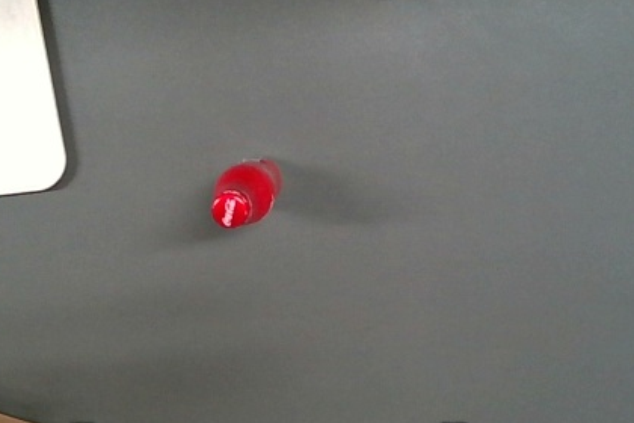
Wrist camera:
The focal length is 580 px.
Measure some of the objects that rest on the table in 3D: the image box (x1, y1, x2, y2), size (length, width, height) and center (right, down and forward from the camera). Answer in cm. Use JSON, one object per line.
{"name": "red bottle", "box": [211, 160, 282, 228], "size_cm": [5.5, 4.6, 13.8], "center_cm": [-6.1, -2.2, 54.6]}

